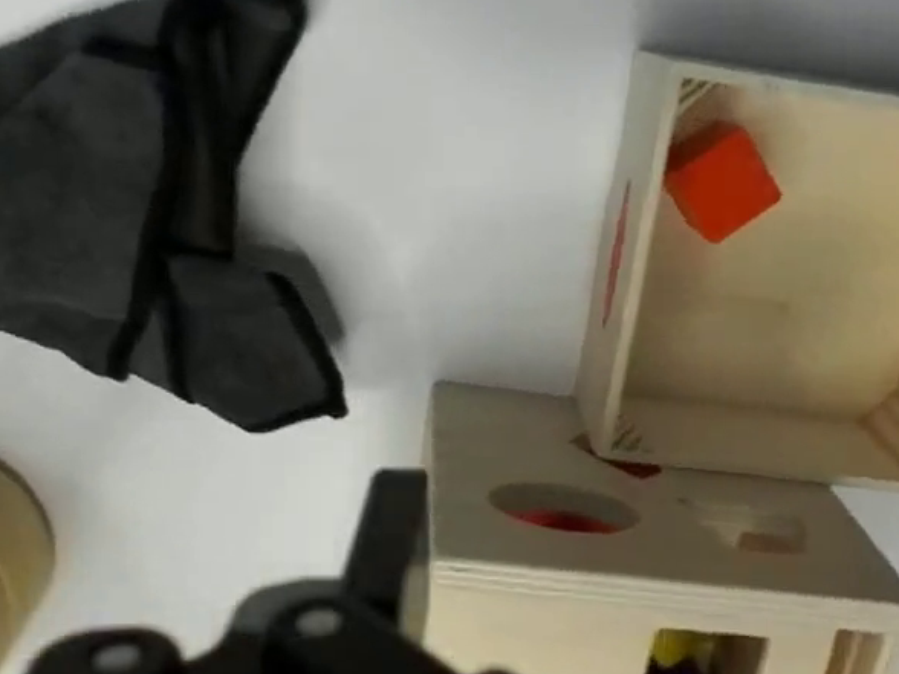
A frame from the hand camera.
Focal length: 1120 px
Question: Do you think the block at [725, 185] is too wide for the gripper fingers if they open to 3.1 inches?
A: Yes
B: No
Answer: B

Question: Can you tell me if the dark folded cloth at [32, 182] is right or left of the block at [725, 185] in this shot?
A: right
B: left
Answer: B

